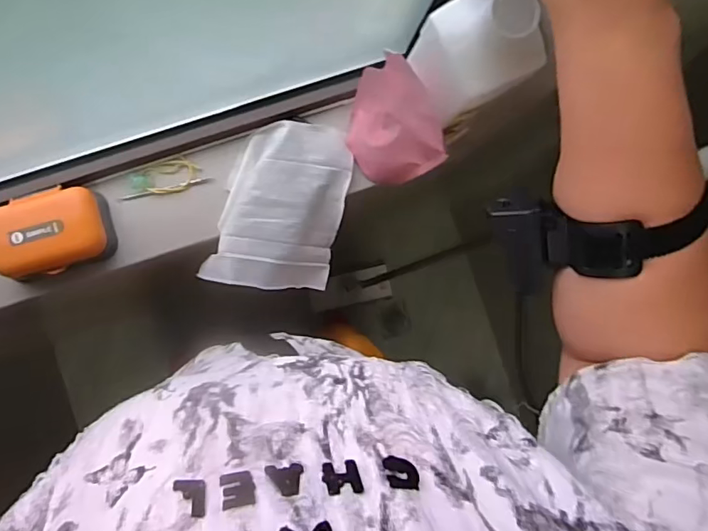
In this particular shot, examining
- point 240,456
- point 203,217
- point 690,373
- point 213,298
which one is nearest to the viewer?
point 240,456

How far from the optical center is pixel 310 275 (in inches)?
24.05

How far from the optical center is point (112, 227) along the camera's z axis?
0.551 metres

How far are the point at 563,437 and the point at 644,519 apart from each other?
0.277 ft

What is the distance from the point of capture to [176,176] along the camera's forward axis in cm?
56.6

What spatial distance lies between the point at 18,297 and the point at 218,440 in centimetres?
39.2

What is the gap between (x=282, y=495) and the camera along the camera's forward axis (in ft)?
0.773

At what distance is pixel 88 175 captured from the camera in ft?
1.795

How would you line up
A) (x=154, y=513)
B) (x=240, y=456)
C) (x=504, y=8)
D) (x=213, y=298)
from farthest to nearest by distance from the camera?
(x=213, y=298)
(x=504, y=8)
(x=240, y=456)
(x=154, y=513)

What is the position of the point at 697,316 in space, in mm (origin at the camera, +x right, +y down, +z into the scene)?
(208, 32, 342)

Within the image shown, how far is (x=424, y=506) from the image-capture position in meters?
0.248

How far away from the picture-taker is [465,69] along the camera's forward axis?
422mm

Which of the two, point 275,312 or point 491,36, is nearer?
point 491,36

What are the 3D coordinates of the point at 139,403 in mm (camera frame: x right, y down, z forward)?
(-133, 86, 299)

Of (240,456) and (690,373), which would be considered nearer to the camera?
(240,456)

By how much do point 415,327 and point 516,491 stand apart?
4.331 feet

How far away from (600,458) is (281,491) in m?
0.186

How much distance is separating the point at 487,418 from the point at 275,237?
0.329m

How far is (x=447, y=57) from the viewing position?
42.3cm

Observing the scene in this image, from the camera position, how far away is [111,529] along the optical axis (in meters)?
0.224

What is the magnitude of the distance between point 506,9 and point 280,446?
0.338 m

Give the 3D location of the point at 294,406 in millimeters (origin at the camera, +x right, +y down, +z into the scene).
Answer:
(-36, 83, 296)

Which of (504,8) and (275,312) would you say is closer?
(504,8)
